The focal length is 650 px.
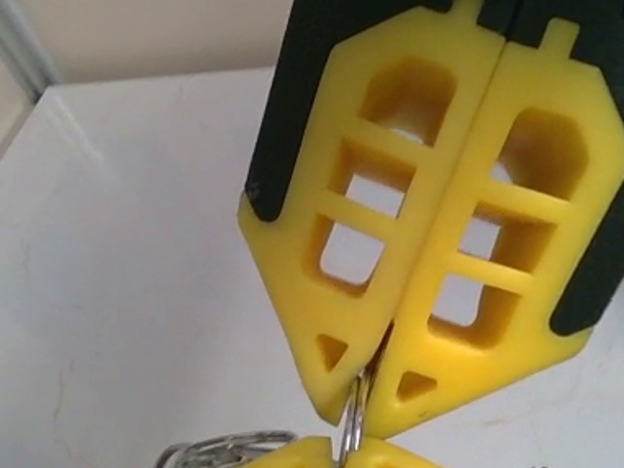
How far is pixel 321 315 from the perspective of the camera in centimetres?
9.2

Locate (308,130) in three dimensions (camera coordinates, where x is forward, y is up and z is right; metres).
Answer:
(0.084, 0.014, 0.000)

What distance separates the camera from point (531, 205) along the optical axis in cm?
8.1

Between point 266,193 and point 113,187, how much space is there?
65.7cm

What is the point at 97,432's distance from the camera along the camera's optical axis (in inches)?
20.40

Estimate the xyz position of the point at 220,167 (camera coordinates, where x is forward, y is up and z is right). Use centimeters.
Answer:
(68.6, 7.0, -9.7)

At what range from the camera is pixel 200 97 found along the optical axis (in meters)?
0.773

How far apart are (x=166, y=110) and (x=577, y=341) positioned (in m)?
0.735

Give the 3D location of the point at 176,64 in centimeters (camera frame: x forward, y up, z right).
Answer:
(84.2, 22.1, -17.7)

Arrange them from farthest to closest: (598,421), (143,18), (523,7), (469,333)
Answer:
(143,18)
(598,421)
(469,333)
(523,7)

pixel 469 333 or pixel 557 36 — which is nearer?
pixel 557 36

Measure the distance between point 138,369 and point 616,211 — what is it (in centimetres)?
51.6

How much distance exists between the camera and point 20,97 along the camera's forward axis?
886 mm

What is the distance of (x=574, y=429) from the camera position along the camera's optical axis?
0.430 metres

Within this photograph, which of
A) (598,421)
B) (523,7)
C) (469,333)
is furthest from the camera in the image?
(598,421)

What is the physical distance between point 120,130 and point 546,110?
2.456ft

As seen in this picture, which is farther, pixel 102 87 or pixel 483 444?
pixel 102 87

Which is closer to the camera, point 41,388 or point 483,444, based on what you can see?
point 483,444

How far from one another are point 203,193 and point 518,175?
1.931 feet

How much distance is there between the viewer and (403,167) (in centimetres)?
8.4

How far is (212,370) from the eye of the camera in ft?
1.739

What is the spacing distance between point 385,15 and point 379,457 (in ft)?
0.184

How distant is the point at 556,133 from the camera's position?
82 millimetres
